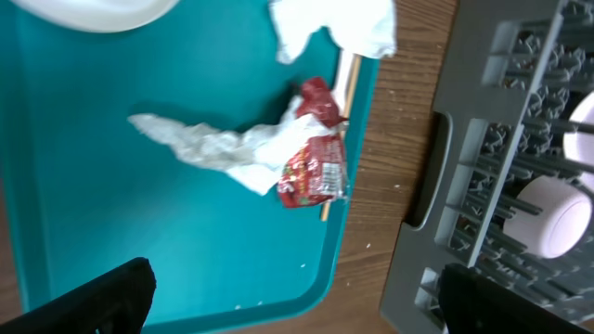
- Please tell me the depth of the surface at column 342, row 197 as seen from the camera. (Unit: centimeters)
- 32.2 cm
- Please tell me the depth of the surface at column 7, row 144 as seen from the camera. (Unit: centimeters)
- 21.5 cm
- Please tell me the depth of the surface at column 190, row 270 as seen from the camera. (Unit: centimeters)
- 31.2 cm
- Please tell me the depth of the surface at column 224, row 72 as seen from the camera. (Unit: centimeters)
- 26.2 cm
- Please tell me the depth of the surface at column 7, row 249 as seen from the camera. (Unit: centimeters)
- 24.4 cm
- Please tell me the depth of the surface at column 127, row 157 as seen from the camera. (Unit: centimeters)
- 25.4 cm
